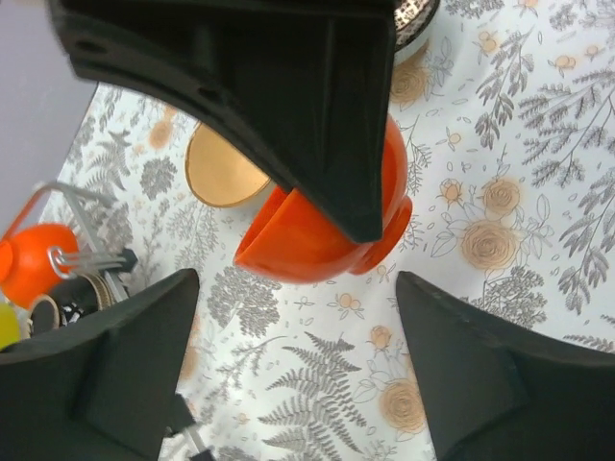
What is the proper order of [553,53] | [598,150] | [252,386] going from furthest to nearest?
[252,386]
[553,53]
[598,150]

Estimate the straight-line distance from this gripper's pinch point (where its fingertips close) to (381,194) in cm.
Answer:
4.7

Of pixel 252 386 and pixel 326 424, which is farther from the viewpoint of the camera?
pixel 252 386

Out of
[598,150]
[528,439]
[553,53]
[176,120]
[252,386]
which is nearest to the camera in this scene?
[528,439]

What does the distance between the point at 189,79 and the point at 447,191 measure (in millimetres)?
268

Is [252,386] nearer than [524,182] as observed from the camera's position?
No

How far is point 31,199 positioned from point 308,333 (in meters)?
0.357

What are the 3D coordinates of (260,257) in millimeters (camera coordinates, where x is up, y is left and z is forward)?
(-10, 17, 164)

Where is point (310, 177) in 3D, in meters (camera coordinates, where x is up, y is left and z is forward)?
(0.020, -0.004, 0.132)

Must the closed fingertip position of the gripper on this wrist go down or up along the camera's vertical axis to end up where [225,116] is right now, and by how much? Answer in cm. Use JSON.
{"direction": "up", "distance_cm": 5.6}

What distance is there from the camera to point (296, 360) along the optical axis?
353 millimetres

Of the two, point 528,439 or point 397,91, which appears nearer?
point 528,439

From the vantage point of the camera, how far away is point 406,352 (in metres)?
0.312

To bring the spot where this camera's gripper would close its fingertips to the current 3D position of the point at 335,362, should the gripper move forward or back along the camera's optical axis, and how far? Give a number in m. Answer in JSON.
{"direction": "forward", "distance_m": 0.187}

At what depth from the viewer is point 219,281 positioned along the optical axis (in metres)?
0.408

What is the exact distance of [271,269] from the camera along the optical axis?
169 mm

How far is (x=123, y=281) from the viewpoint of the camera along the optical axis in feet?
1.452

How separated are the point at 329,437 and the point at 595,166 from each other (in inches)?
11.97

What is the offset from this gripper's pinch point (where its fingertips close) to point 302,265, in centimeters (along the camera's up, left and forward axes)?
(0.4, -0.2, 1.4)

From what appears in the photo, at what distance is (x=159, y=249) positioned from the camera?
456mm

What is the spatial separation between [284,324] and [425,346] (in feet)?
0.851

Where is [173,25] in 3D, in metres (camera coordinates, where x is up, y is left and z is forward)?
(0.056, 0.034, 0.101)

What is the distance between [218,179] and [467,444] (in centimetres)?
34.7

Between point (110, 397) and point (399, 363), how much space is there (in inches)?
10.62

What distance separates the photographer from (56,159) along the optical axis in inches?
23.67

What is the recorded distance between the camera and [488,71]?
325mm

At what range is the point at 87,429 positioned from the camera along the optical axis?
0.251ft
